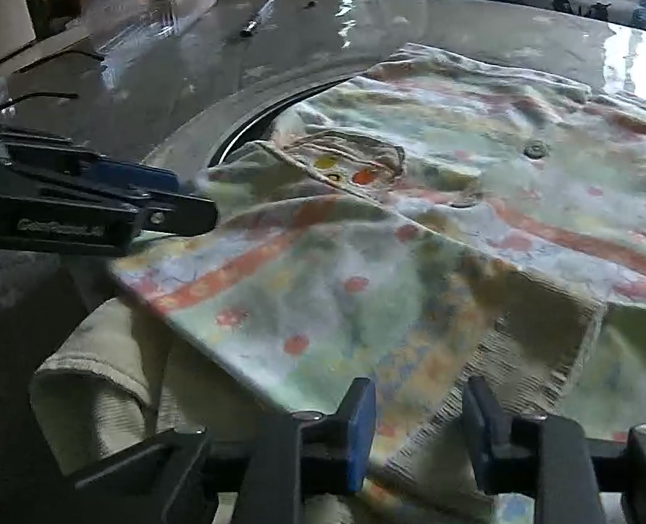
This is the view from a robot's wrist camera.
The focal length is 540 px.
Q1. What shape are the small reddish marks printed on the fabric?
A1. Round dots

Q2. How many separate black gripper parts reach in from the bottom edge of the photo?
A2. Two

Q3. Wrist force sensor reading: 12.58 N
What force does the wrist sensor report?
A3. The wrist sensor reports a force of 12.58 N.

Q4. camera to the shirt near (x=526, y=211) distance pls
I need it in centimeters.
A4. 24.6 cm.

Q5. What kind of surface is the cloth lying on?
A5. It is lying on a shiny grey surface.

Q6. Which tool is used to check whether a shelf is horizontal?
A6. A spirit level

